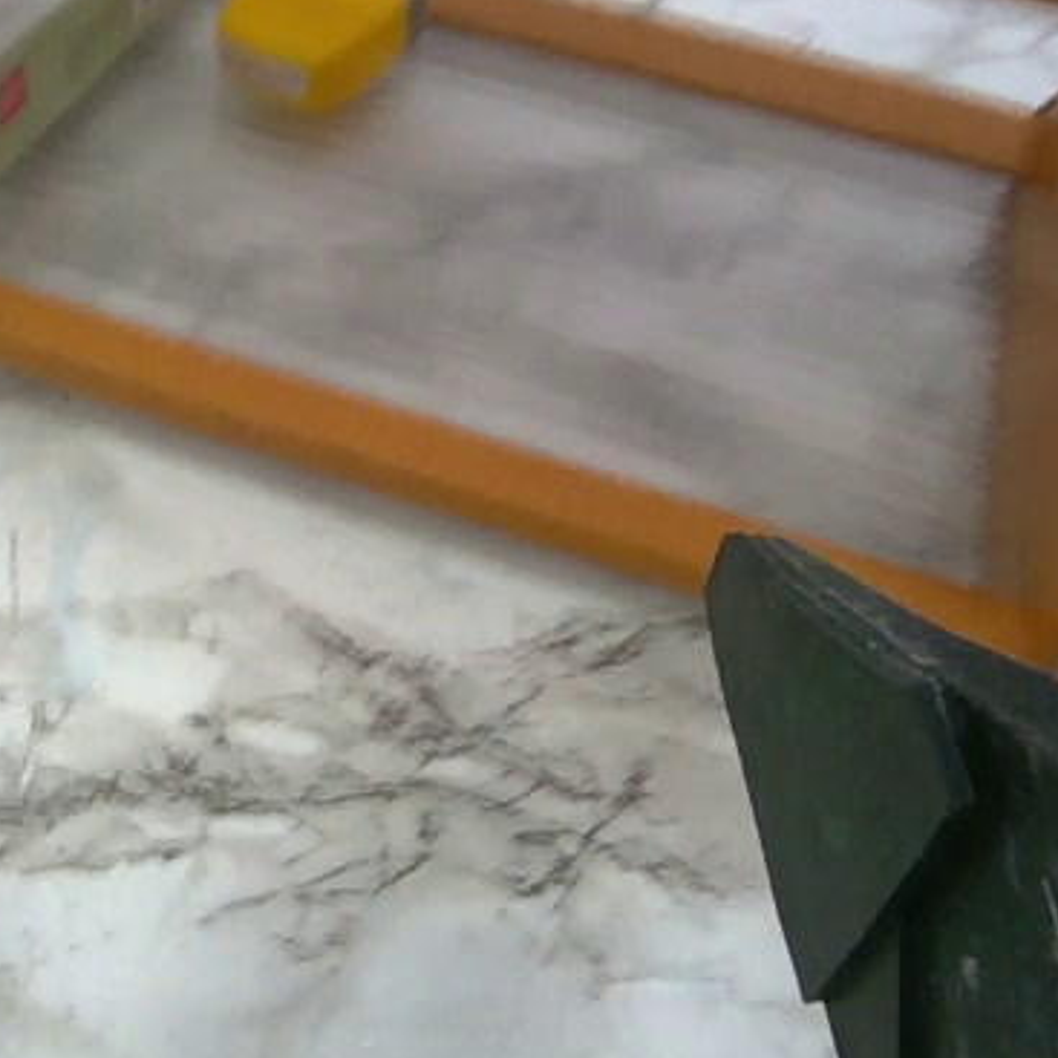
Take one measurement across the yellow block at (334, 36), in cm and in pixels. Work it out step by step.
Physical size ≈ 5.0 cm
Edges: (226, 4), (400, 56)
Size in the image = √((400 − 226)² + (56 − 4)²) = 182 px
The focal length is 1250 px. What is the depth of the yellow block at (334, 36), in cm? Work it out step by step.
Depth = focal length × physical size ÷ size in the image = 1250 × 5.0 ÷ 182 = 34.3 cm
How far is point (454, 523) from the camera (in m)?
0.277
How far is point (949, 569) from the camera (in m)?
0.275
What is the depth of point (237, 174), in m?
0.346
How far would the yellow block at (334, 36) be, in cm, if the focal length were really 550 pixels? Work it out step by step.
Depth = focal length × physical size ÷ size in the image = 550 × 5.0 ÷ 182 = 15.1 cm
